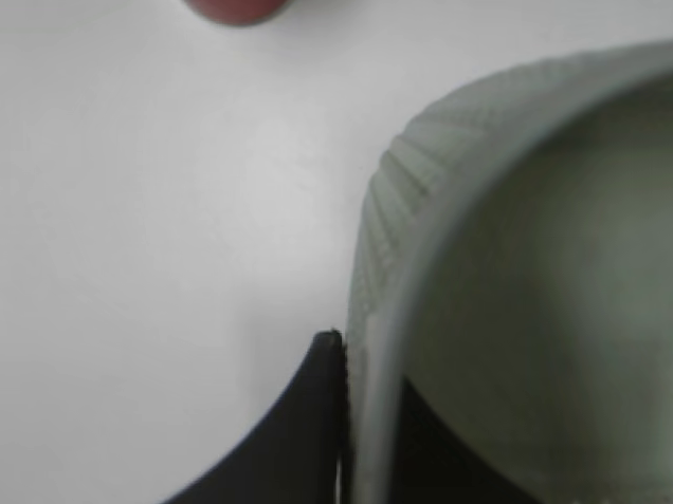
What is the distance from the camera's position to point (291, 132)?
206 millimetres

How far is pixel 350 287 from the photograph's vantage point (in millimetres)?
208

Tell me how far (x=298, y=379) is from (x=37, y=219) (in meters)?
0.171

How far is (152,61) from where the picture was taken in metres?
0.208

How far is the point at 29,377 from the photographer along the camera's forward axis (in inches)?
8.68

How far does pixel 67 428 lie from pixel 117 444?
2.2 cm

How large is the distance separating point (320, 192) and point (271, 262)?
0.113 ft

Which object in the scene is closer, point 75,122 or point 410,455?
point 410,455

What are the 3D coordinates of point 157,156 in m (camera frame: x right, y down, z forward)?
(-0.073, -0.039, 0.211)

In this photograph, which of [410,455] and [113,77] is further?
[113,77]

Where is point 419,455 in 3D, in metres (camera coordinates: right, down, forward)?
(0.011, 0.028, 0.073)

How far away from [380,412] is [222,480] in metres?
0.028

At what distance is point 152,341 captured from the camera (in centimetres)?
21.6

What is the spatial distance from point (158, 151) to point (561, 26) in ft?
0.539

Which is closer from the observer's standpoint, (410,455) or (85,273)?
(410,455)

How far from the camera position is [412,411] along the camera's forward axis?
85mm

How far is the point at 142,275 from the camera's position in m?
0.214

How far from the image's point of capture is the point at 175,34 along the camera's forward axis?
20.7 cm

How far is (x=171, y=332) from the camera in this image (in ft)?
0.705

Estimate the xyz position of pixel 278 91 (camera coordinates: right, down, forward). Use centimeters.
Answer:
(-2.3, -6.4, 20.5)

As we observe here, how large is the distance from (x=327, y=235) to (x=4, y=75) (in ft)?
0.484
